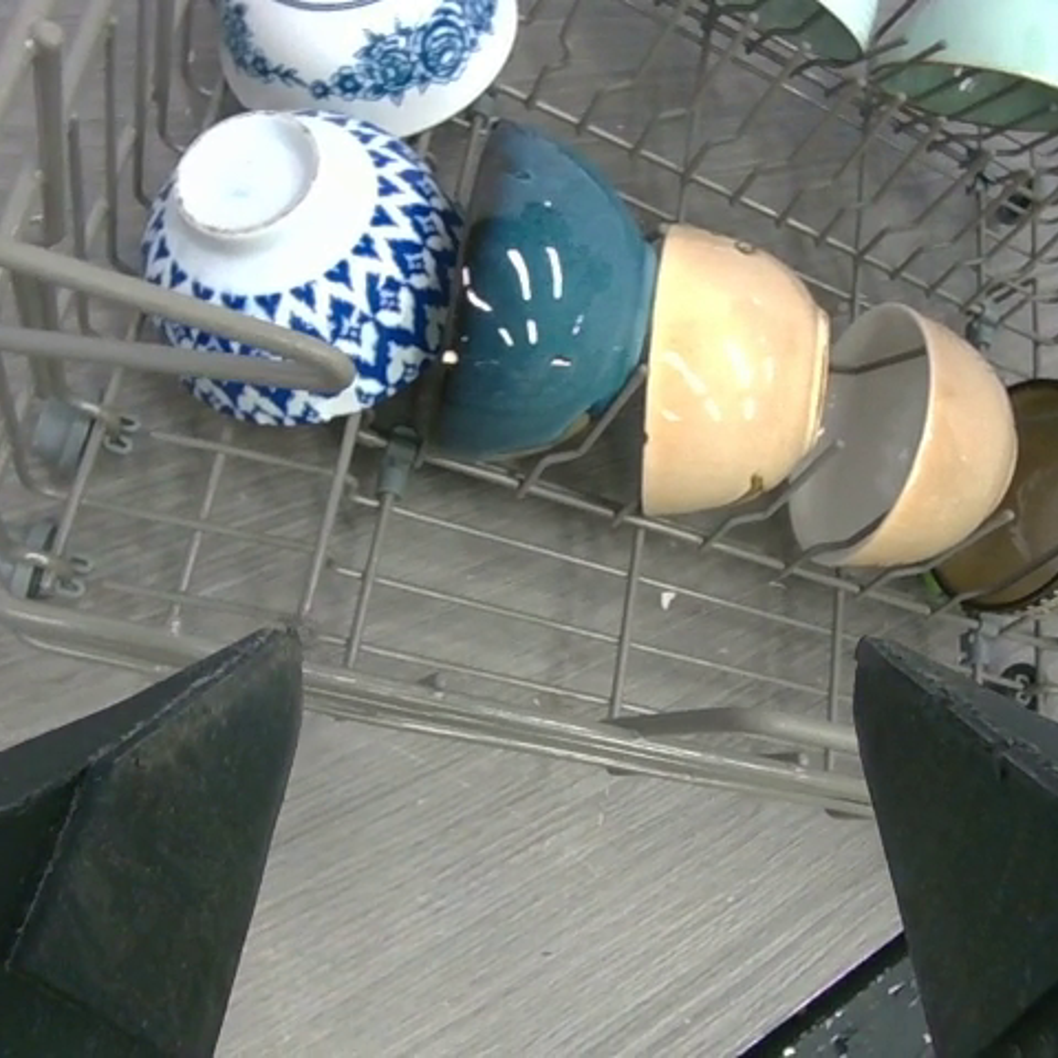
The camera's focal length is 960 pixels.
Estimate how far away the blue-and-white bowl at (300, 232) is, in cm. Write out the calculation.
Physical span ~ 9.7 cm
Edges: (300, 113), (300, 424)
Span in pixels = 424 - 113 = 311 px
Distance = focal length * physical span / span in pixels = 960 * 9.7 / 311 = 29.9 cm
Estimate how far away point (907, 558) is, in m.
0.395
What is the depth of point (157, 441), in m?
0.366
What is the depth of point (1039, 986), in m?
0.087
